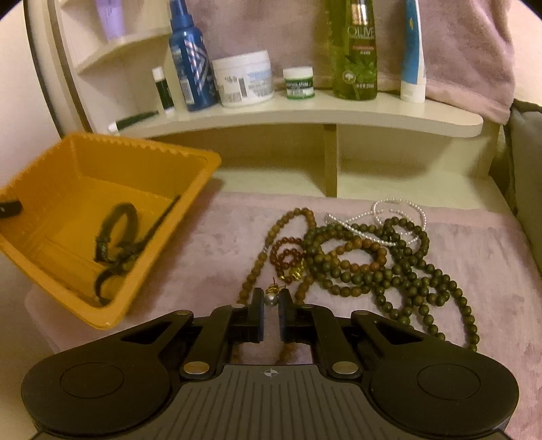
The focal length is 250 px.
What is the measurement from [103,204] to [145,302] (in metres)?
0.168

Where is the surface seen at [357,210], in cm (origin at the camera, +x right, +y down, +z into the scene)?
(8.6, -2.4, 24.6)

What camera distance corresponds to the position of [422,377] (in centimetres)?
4.7

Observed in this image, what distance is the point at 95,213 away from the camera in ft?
0.870

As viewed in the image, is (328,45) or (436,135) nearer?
(328,45)

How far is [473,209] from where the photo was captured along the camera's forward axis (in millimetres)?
218

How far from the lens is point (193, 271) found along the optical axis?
21.8cm

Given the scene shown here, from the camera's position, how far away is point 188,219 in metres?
0.276

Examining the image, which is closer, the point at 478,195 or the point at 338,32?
the point at 338,32

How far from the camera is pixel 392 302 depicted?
0.547 ft

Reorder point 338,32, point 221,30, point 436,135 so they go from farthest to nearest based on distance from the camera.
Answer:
point 436,135
point 221,30
point 338,32

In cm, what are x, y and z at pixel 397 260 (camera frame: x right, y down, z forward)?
(10.3, 2.2, 19.0)

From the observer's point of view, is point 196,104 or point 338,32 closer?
point 338,32

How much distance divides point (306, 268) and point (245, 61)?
0.691 feet

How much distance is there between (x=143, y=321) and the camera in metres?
0.185

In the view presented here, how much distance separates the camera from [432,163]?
0.285m

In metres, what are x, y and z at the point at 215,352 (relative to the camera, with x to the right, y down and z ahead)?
(-0.016, 0.033, 0.063)

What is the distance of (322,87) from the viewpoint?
0.256m

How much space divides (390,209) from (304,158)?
15.4 centimetres

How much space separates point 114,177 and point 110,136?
0.059m

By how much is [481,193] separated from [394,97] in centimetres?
17.1

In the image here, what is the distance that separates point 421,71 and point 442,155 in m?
0.136

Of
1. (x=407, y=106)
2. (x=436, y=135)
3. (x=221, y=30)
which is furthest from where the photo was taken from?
(x=436, y=135)
